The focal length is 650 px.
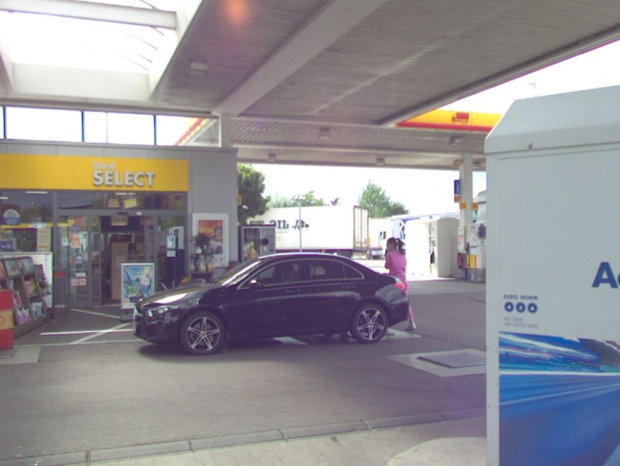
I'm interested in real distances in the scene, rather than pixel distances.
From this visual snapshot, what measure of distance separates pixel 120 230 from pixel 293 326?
45.5ft

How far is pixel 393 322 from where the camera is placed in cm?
1059

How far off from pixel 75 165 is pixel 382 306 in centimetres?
914

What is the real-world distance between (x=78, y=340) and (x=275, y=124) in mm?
10089

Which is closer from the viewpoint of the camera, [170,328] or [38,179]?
[170,328]

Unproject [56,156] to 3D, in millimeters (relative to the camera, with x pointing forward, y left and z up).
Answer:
(15906, 6141, 1793)

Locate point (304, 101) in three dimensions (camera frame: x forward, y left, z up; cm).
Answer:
(1630, 12, 320)

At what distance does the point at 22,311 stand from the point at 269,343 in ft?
15.7

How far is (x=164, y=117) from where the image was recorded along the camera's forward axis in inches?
678

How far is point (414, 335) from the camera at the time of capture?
457 inches

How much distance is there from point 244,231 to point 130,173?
3.28 metres

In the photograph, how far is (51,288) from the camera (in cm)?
1495

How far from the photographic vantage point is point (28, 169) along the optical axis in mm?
15631

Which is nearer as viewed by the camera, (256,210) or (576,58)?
(576,58)

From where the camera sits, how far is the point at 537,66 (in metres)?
3.54

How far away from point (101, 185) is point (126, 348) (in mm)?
6832

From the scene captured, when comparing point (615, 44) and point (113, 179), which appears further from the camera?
point (113, 179)

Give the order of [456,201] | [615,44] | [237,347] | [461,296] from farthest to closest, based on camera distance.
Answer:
[456,201]
[461,296]
[237,347]
[615,44]

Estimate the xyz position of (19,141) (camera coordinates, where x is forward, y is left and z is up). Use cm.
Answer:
(1565, 693, 211)

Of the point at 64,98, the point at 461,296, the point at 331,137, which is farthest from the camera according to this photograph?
the point at 331,137

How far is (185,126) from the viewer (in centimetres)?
2149

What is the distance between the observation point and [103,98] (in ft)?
51.7

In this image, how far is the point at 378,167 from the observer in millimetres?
30109
